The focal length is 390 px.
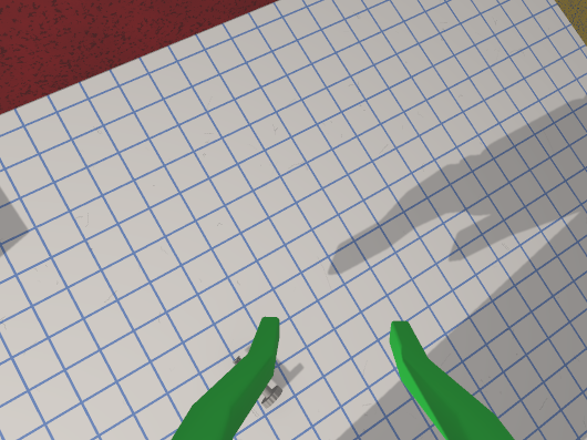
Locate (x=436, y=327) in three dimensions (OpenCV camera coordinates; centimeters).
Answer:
(8.2, 6.2, 21.8)

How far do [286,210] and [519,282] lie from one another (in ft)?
0.485

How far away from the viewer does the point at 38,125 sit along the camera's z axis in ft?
0.720

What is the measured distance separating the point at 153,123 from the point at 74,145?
1.70 inches

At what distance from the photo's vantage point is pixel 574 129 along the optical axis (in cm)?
25.8

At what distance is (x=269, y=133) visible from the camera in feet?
0.765

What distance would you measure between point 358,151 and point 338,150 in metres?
0.012

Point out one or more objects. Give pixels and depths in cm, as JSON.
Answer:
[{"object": "bolt", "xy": [268, 392], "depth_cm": 19.4}]

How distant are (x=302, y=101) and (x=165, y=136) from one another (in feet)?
0.274

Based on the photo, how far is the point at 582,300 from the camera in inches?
9.11

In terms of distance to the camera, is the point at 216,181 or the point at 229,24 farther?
the point at 229,24

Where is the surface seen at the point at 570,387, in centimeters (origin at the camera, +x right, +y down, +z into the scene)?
(16.3, 9.8, 21.9)

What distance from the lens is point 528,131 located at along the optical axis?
25.3 cm

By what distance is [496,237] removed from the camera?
0.769ft

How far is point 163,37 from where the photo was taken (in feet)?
1.436

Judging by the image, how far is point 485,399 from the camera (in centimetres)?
21.2
